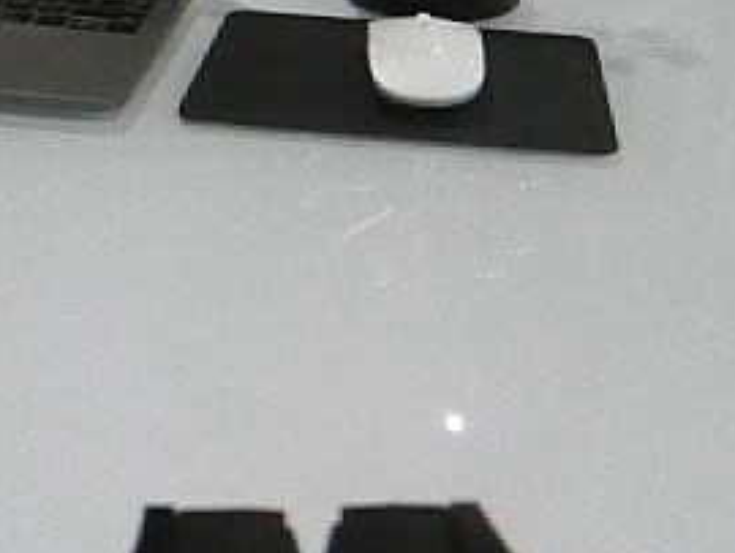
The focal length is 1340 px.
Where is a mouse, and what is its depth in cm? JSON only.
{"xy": [423, 58], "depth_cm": 65.9}
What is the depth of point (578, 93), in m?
0.679
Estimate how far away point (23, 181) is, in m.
0.568
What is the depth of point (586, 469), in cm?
41.2
